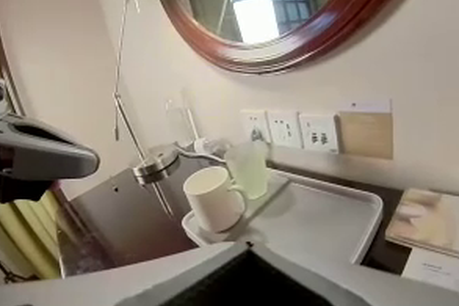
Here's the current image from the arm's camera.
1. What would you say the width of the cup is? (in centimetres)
Around 8.8 cm, I'd say.
